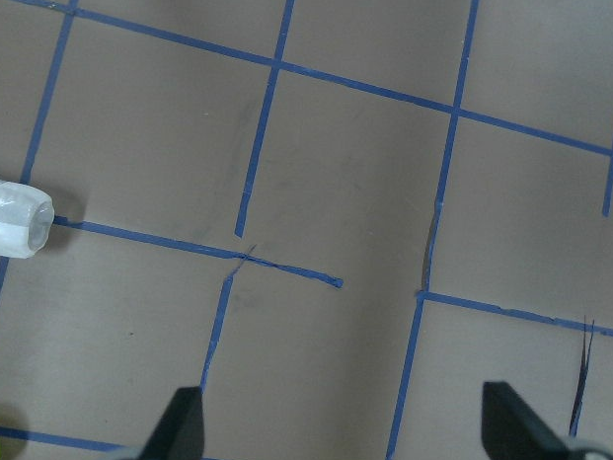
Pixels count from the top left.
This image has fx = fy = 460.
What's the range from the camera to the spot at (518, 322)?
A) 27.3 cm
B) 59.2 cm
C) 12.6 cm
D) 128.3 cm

B

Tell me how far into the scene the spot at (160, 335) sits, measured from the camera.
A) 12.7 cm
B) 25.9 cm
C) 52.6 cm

C

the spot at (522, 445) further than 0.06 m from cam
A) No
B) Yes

B

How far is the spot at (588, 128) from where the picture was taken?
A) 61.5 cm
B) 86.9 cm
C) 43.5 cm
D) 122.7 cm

A

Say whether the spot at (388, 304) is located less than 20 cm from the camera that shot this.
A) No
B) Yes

A

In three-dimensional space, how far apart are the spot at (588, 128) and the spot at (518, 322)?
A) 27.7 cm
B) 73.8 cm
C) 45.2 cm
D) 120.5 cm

A

